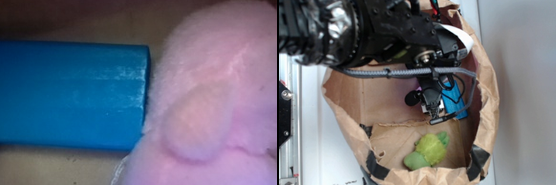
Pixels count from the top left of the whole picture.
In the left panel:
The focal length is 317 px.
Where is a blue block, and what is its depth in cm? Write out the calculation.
Pixel: (43, 93)
Opposite edges: (37, 145), (43, 41)
Size in pixels = sqrt((43 - 37)**2 + (145 - 41)**2) = 104 px
Actual size ~ 2.7 cm
Depth = focal length * actual size / size in pixels = 317 * 2.7 / 104 = 8.2 cm
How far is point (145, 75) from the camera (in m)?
0.080
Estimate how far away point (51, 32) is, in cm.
9.5
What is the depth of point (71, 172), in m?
0.091
